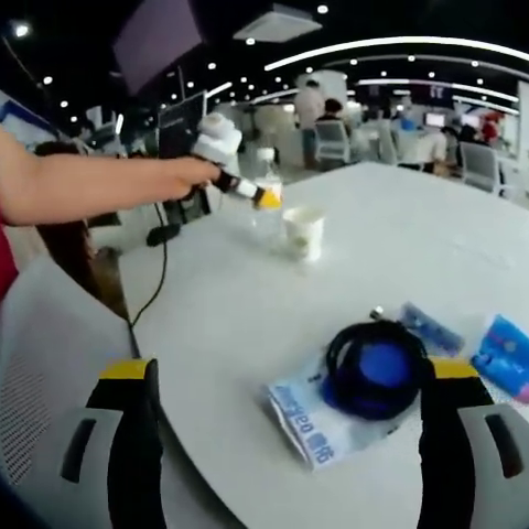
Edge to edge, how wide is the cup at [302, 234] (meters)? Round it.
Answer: 0.06 meters
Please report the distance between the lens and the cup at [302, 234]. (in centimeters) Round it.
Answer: 38 centimeters
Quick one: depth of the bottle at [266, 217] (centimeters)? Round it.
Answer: 43 centimeters
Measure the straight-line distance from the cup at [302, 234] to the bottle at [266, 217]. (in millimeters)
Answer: 88 millimeters
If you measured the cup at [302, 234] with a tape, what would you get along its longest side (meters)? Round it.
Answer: 0.10 meters
